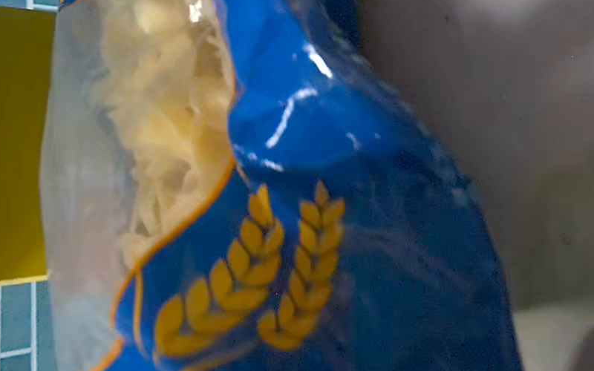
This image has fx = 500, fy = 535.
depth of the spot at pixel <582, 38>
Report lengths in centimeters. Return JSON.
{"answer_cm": 8.9}
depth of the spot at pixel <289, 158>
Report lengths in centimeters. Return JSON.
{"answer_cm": 8.9}
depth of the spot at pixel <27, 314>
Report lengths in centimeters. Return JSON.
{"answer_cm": 75.4}
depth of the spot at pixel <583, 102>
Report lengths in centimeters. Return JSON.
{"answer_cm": 9.0}
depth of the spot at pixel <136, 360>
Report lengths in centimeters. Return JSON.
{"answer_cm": 10.1}
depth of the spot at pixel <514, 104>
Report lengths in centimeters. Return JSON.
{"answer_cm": 10.4}
